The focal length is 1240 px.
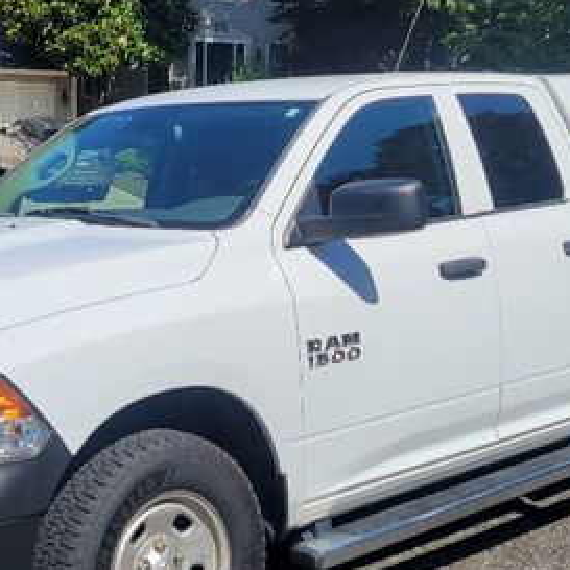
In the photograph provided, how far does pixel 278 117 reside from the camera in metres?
4.57

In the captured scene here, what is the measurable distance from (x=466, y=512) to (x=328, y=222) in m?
1.20

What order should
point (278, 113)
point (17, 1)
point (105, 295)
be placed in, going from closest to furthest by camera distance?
point (105, 295), point (278, 113), point (17, 1)

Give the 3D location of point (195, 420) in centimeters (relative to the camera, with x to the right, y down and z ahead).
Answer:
(-28, 42, 392)

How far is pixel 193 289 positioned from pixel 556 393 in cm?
195

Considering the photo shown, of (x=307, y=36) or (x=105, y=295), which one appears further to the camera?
(x=307, y=36)

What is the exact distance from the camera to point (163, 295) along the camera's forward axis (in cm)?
370

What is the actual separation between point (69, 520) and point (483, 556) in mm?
2198

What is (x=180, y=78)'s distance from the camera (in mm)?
36523

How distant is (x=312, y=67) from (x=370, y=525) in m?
34.1

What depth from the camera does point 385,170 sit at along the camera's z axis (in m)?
4.64

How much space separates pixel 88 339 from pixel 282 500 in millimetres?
965

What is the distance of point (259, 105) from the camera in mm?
4706

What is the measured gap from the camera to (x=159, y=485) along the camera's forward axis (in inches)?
142

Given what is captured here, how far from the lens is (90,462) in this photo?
3537mm

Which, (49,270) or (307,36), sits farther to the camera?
(307,36)

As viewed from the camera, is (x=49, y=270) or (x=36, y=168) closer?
(x=49, y=270)

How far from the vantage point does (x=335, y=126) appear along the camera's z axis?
176 inches

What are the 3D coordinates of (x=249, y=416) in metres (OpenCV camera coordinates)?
(-0.11, 0.41, 3.92)

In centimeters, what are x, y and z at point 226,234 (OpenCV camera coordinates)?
(-19, -16, 400)

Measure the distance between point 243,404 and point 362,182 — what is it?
2.69 ft

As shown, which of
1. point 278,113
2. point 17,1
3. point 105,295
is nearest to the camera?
point 105,295

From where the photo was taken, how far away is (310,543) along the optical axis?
13.3 ft
